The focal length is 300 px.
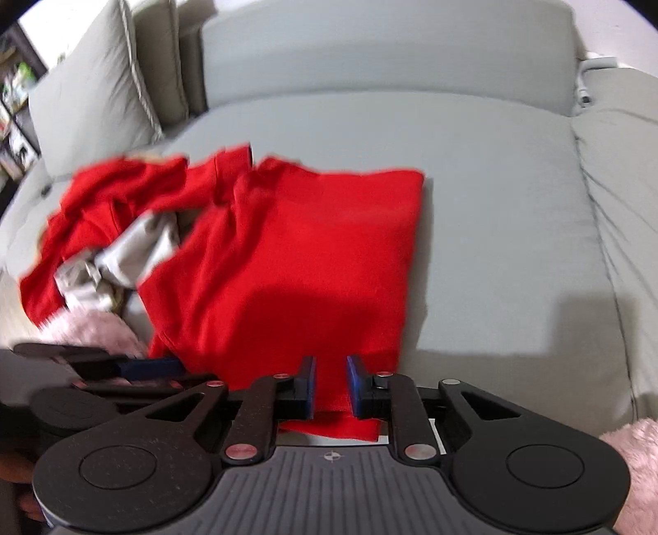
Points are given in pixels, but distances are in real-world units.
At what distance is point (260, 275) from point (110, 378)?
0.15 meters

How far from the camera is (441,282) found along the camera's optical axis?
9.66 inches

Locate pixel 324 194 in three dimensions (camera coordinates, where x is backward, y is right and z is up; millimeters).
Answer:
(-302, -6, 97)

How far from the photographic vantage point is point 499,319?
0.707ft

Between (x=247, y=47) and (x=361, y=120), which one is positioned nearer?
(x=361, y=120)

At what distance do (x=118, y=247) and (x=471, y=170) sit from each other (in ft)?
1.33

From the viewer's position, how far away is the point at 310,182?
1.055 ft

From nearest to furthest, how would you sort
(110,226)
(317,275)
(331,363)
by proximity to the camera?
(331,363)
(317,275)
(110,226)

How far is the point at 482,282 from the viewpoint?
0.775 ft

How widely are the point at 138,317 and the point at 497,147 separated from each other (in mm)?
477

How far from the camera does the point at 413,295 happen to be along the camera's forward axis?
244 millimetres

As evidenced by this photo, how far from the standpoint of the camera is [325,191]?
12.06 inches

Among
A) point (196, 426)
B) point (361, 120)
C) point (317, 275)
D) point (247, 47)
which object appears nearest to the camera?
point (196, 426)

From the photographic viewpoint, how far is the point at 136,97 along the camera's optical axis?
0.51 metres

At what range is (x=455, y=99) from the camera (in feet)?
1.34

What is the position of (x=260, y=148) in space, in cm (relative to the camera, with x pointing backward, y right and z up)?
(-43.7, -10.9, 22.2)

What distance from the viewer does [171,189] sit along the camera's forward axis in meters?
0.33

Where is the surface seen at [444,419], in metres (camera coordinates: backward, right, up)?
(-0.081, 0.034, -0.039)

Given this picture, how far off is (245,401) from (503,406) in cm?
7.2

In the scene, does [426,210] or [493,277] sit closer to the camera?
[493,277]

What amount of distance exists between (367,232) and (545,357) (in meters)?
0.18

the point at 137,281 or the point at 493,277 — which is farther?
the point at 137,281

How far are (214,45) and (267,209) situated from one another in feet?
2.07
